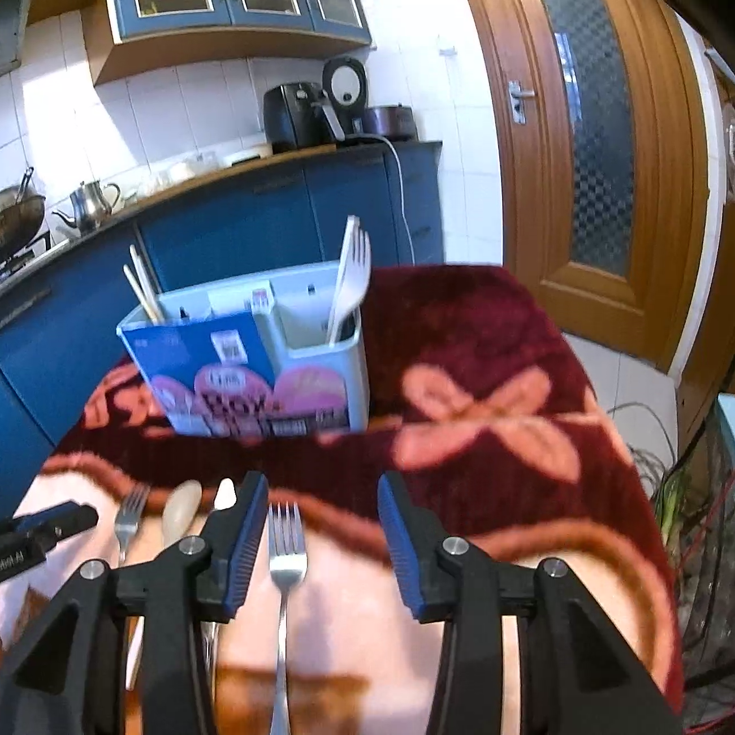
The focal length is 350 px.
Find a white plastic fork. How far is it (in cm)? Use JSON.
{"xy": [353, 279], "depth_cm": 21.7}
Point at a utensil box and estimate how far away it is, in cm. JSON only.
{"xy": [240, 368], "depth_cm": 23.3}
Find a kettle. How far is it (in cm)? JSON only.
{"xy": [92, 207], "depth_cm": 74.4}
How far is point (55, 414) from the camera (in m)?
0.56
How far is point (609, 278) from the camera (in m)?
0.93
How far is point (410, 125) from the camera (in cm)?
105.2
